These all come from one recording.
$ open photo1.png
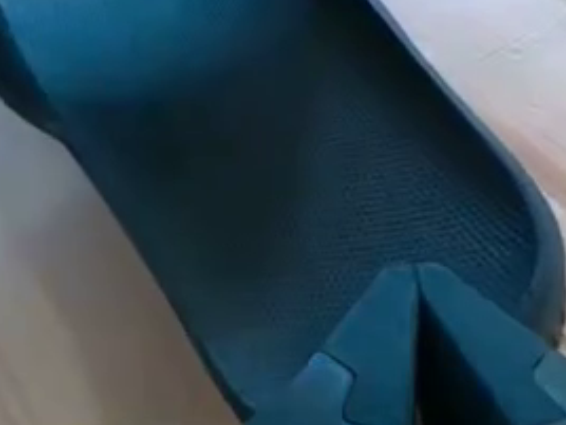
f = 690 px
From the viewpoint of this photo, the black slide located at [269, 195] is 18.2 centimeters away.
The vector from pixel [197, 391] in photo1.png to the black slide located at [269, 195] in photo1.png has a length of 5.3 centimeters.
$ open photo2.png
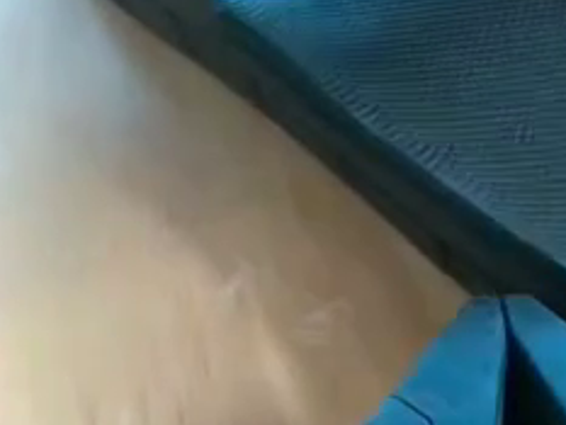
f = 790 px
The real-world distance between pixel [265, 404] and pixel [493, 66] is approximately 6.7 centimeters.
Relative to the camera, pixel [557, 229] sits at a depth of 10.8 centimeters.
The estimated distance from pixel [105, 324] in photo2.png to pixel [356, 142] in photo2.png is 5.3 centimeters.
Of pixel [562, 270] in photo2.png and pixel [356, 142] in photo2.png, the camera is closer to pixel [562, 270] in photo2.png.
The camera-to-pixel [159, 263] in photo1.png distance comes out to 18.3 centimeters.
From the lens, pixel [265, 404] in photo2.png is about 12.8 centimeters away.
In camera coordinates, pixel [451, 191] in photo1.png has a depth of 16.5 centimeters.
